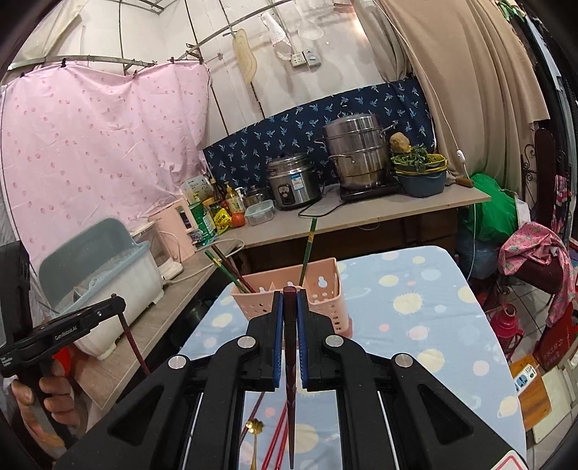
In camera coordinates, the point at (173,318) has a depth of 52.4 cm.
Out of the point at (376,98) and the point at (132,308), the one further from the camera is the point at (376,98).
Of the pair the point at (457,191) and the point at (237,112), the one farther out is the point at (237,112).
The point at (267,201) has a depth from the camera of 117.9 cm.
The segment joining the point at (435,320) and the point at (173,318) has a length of 61.4 cm.
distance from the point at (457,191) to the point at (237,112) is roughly 135.5 cm
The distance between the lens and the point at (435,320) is 32.3 cm.
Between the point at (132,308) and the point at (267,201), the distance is 85.7 cm.
